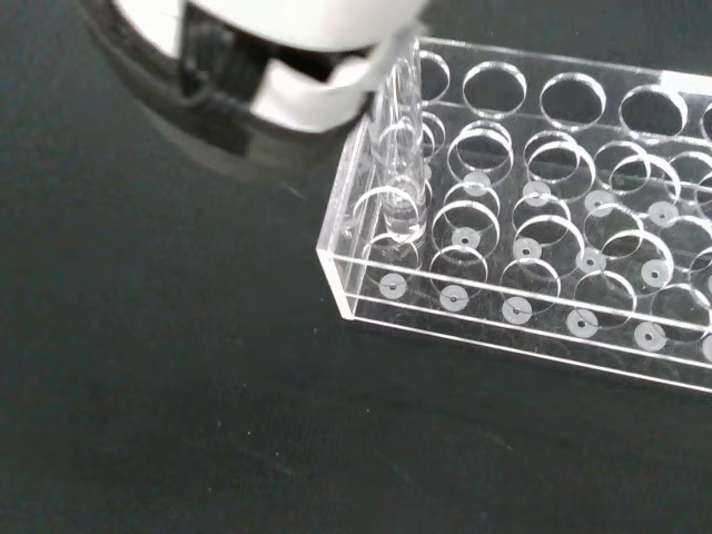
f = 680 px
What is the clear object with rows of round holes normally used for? Holding tubes upright
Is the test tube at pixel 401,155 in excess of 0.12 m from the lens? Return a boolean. true
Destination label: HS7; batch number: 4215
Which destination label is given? The destination label is HS7.
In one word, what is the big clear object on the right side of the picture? Rack
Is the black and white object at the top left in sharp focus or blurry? Blurry
